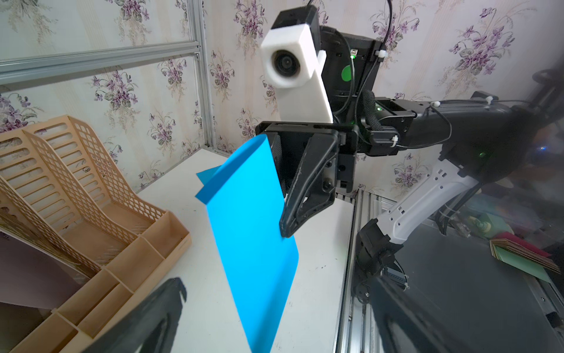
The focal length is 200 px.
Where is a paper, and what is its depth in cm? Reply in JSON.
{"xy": [241, 196], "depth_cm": 9.2}
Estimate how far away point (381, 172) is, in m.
0.766
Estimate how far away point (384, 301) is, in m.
0.084
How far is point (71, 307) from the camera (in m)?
0.350
